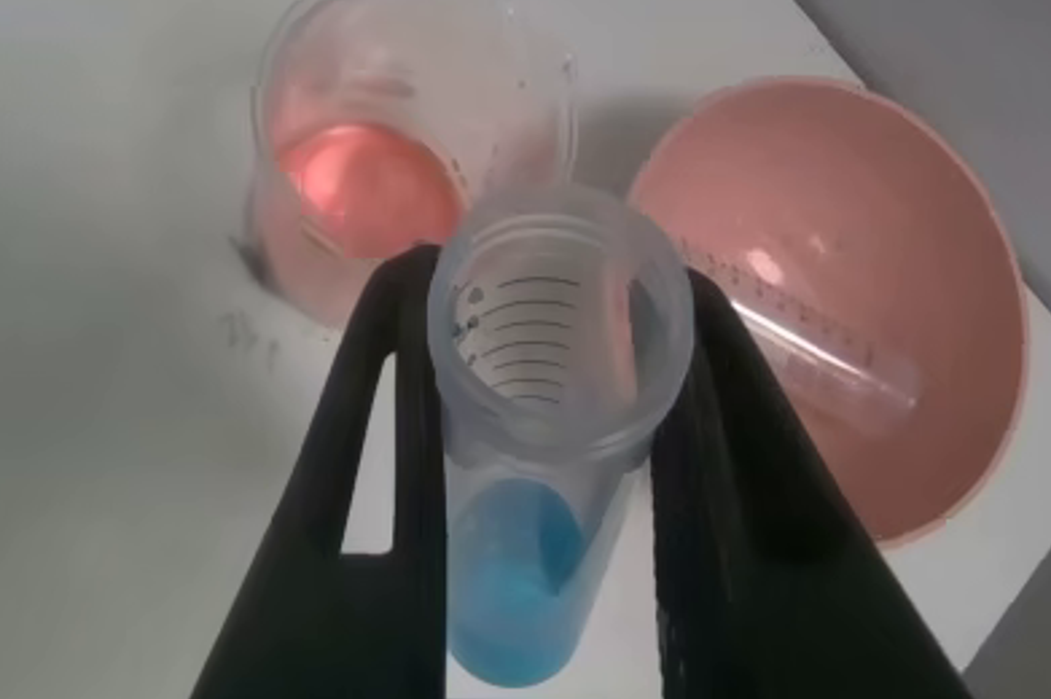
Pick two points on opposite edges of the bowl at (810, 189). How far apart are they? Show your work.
Physical size ≈ 14.5 cm
Edges: (731, 88), (996, 457)
Size in pixels = √((996 − 731)² + (457 − 88)²) = 454 px
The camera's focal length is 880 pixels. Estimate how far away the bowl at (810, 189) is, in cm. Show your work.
Distance from the camera = focal length × physical size ÷ size in pixels = 880 × 14.5 ÷ 454 = 28.1 cm
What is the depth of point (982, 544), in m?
0.36
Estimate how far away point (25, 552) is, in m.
0.27
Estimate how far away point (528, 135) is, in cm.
32.9
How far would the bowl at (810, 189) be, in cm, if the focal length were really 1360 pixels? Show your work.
Distance from the camera = focal length × physical size ÷ size in pixels = 1360 × 14.5 ÷ 454 = 43.4 cm
